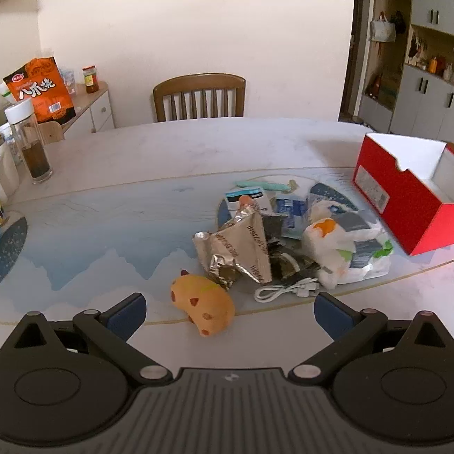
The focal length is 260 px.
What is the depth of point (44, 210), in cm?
42.2
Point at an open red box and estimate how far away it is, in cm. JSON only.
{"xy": [421, 199], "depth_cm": 31.8}
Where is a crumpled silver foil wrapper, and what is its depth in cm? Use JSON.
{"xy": [233, 251], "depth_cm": 30.7}
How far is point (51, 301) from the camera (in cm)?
28.8
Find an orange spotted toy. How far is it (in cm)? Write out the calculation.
Location: (203, 306)
Edges: (186, 314), (220, 285)
Span in the image = √((220 − 186)² + (314 − 285)²) = 45 px
Real span ≈ 4.8 cm
Distance from the camera = focal length × real span / span in the image = 260 × 4.8 / 45 = 27.7 cm
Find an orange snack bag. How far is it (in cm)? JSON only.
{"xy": [41, 88], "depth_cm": 54.8}
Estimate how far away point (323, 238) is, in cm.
31.4
